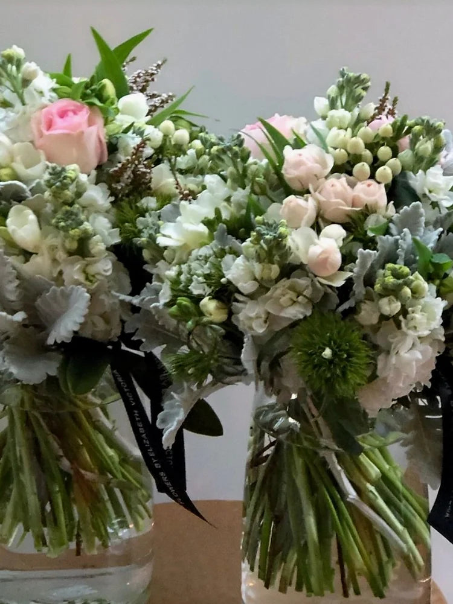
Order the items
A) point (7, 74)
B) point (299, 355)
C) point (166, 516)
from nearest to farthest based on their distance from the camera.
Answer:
point (299, 355) < point (7, 74) < point (166, 516)

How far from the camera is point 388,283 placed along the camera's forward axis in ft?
1.49

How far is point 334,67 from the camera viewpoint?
102 centimetres

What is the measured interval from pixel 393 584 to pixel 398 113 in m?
0.67

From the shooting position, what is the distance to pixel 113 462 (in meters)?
0.69

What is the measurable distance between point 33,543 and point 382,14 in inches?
33.1

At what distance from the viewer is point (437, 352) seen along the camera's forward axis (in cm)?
51

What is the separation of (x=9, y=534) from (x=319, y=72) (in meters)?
0.75

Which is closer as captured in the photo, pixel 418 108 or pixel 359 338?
pixel 359 338

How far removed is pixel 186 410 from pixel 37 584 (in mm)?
288

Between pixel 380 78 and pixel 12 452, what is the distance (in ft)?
2.43

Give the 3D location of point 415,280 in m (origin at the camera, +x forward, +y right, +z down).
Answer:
(0.46, 0.12, -0.01)

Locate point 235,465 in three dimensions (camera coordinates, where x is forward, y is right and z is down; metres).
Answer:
(1.14, 0.01, 0.27)

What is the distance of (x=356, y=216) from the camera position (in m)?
0.50

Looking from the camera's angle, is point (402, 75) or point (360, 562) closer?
point (360, 562)

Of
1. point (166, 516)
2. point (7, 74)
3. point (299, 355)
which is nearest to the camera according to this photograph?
point (299, 355)

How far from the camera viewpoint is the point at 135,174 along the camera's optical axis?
0.60 meters

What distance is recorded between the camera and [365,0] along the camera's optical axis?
3.27 feet

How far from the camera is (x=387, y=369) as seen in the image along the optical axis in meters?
0.49

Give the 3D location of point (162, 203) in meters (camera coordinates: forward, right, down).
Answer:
(0.60, -0.06, -0.09)

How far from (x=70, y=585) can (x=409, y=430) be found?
1.21 feet

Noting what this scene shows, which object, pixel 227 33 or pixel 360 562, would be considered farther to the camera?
pixel 227 33

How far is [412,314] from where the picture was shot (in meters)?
0.46
